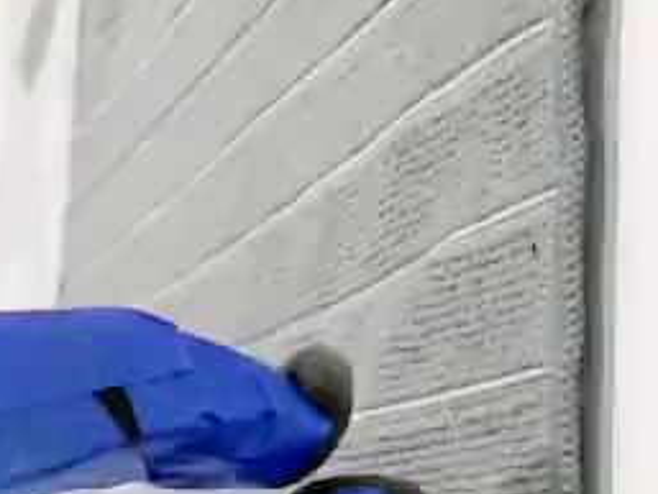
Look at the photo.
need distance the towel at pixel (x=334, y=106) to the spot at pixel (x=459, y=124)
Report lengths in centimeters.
4.9 cm
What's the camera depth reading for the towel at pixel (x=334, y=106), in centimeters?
22.6 cm
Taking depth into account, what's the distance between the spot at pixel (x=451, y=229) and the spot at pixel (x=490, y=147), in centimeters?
1.4 cm
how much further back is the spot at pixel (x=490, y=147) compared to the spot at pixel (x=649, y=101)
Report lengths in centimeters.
2.9 cm
